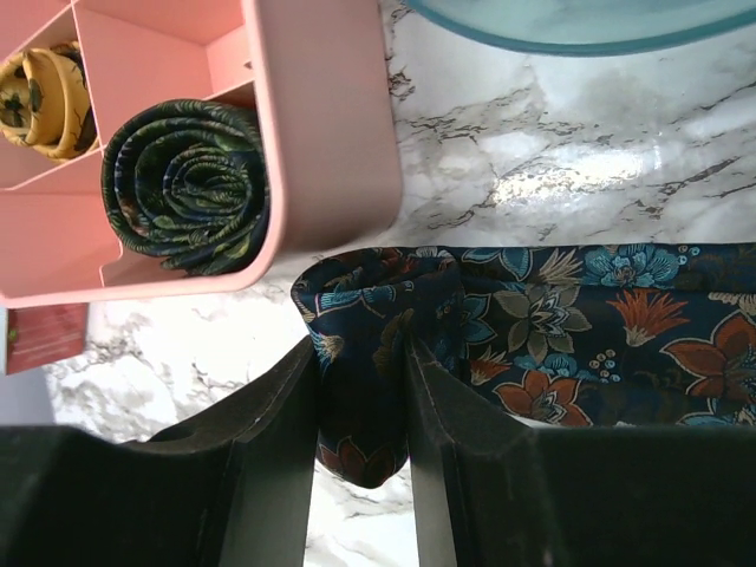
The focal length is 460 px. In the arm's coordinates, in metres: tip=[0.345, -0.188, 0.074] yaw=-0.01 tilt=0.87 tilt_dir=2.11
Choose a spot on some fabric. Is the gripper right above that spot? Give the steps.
Fabric: at (184, 182)
Where the gripper would land: (440, 313)
Error right in the picture ≈ -0.095 m
Error up in the picture ≈ 0.055 m
Picture right, in the arm's axes = (cos(yaw), sin(yaw)) = (cos(-0.01), sin(-0.01)) = (1.000, -0.010)
Picture up, in the arm's axes = (-sin(yaw), cos(yaw)) = (0.010, 1.000)
Move = error right × picture right + error up × picture up = -0.095 × (1.000, -0.010) + 0.055 × (0.010, 1.000) = (-0.094, 0.056) m
Target = tip + move = (0.345, -0.188) + (-0.094, 0.056) = (0.251, -0.132) m
Length of the move = √((-0.094)² + 0.056²) = 0.109 m
Lined up (within 0.02 m)? 0.109 ≥ 0.02, so no
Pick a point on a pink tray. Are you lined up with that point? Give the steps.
Pink tray: at (300, 59)
Where the gripper would land: (440, 313)
Error right in the picture ≈ -0.015 m
Error up in the picture ≈ 0.087 m
Picture right, in the arm's axes = (cos(yaw), sin(yaw)) = (cos(-0.01), sin(-0.01)) = (1.000, -0.010)
Picture up, in the arm's axes = (-sin(yaw), cos(yaw)) = (0.010, 1.000)
Move = error right × picture right + error up × picture up = -0.015 × (1.000, -0.010) + 0.087 × (0.010, 1.000) = (-0.014, 0.087) m
Target = tip + move = (0.345, -0.188) + (-0.014, 0.087) = (0.331, -0.101) m
Length of the move = √((-0.014)² + 0.087²) = 0.088 m
Lined up (within 0.02 m)? 0.088 ≥ 0.02, so no
